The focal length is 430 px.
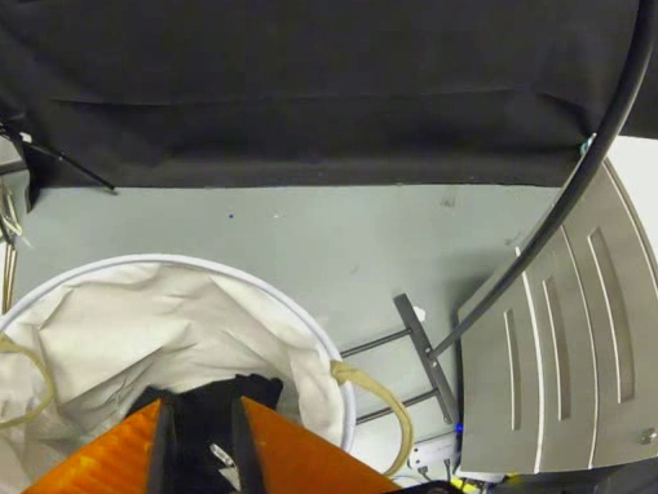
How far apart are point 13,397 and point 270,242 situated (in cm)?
73.4

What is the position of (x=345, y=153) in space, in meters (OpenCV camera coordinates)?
(0.052, -0.269, 1.044)

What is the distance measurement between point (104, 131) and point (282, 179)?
48.9cm

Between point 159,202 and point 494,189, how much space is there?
98.8 cm

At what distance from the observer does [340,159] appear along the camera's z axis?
106.5cm

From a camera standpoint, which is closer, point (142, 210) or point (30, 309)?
point (30, 309)

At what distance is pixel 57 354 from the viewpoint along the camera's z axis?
1.565ft

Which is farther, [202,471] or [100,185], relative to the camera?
[100,185]

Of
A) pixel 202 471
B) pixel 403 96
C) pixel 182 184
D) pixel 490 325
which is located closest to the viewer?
pixel 202 471

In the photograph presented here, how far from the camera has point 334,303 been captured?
0.983m

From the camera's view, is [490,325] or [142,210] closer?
[490,325]

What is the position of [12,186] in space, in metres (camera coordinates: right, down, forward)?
(-0.935, -0.200, 0.949)

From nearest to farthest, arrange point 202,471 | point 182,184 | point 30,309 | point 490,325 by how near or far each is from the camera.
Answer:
point 30,309
point 202,471
point 490,325
point 182,184

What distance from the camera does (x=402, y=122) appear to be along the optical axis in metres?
0.963

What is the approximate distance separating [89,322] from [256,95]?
63.7 centimetres

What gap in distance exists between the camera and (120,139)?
0.888m

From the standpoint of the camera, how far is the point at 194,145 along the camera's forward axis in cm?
95.1

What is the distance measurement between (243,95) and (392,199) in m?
0.514

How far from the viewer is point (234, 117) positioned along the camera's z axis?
886mm

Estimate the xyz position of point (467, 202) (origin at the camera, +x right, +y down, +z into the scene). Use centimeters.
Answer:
(41.1, -13.3, 114.5)

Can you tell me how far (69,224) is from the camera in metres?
0.989

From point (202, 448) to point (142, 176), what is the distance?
0.804m

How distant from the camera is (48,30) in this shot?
0.574 metres
